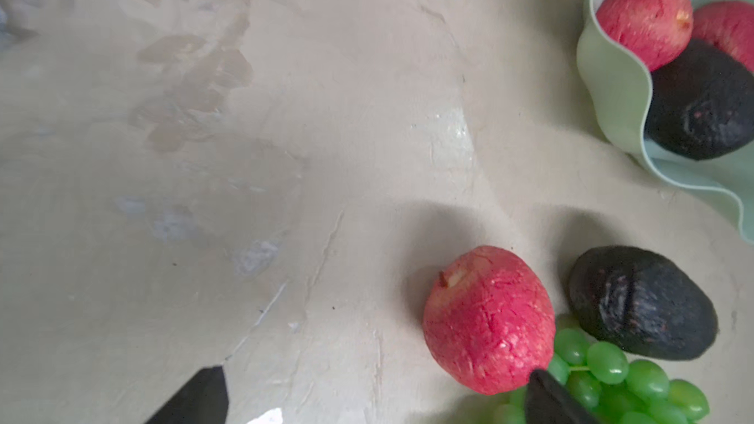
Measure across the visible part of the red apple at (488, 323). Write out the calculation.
True size ~ 5.5 cm
Edge pixels: (440, 364), (540, 280)
Apparent size = sqrt((540 - 440)**2 + (364 - 280)**2) = 131 px
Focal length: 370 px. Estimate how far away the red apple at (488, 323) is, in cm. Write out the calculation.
Depth = focal length * true size / apparent size = 370 * 5.5 / 131 = 15.5 cm
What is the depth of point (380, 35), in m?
0.21
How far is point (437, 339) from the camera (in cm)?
16.3
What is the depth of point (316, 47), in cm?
19.7
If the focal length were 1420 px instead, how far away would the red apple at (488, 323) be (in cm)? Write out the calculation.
Depth = focal length * true size / apparent size = 1420 * 5.5 / 131 = 59.6 cm
